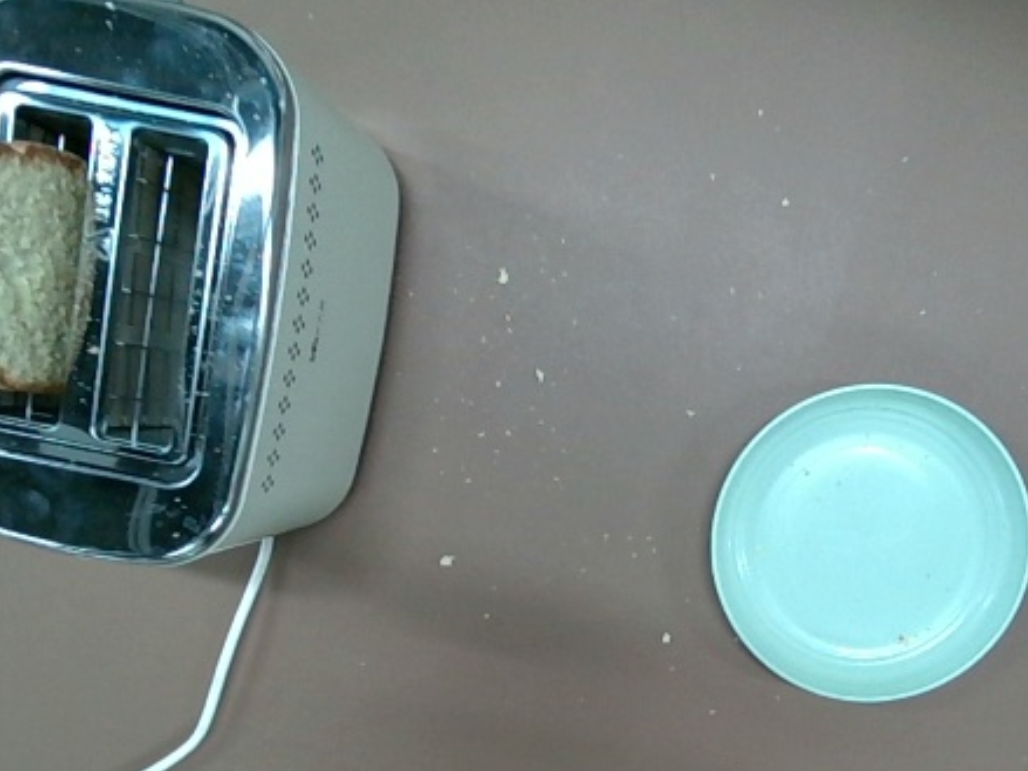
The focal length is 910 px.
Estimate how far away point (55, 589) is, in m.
0.602
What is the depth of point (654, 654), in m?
0.594
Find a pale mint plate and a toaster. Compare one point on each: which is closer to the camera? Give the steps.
Pale mint plate: pixel (874, 544), depth ≈ 57.4 cm
Toaster: pixel (312, 298), depth ≈ 44.2 cm
Depths: 44.2 < 57.4
Closer: toaster
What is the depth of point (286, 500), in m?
0.474
